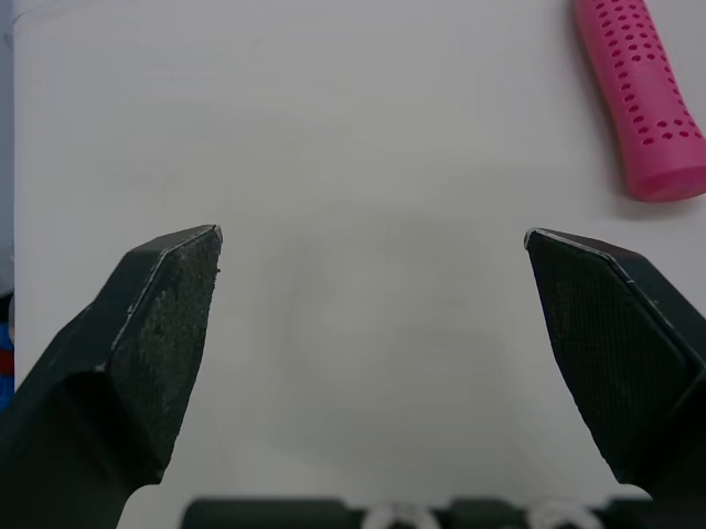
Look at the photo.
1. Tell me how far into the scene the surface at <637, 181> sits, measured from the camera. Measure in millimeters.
137 millimeters from the camera.
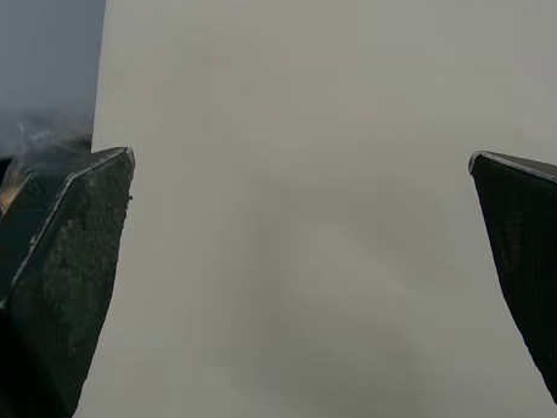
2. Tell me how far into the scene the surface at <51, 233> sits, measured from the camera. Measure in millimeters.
62 millimeters from the camera.
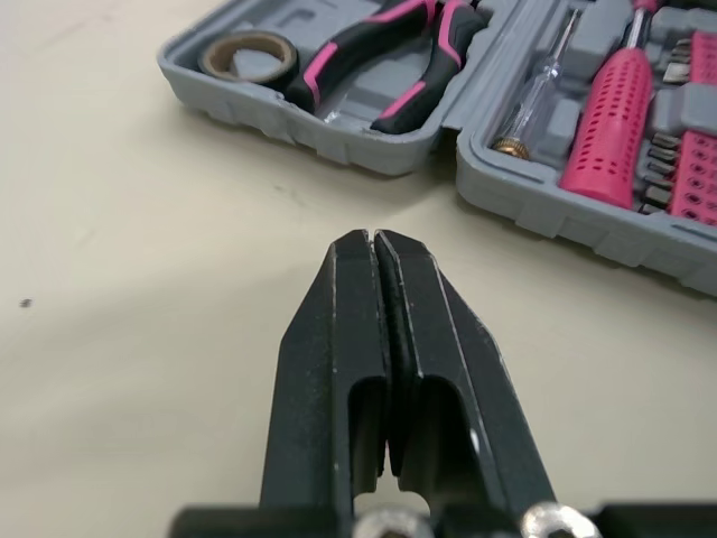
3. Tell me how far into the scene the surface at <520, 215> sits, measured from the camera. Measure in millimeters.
145 millimeters from the camera.
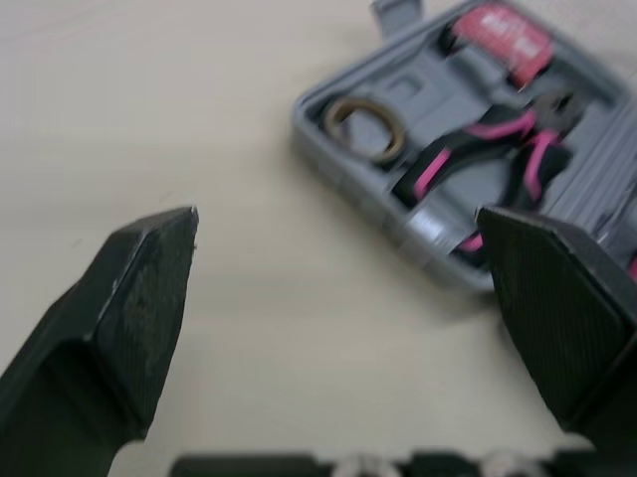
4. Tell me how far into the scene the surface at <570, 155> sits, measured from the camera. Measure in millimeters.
205 millimeters from the camera.
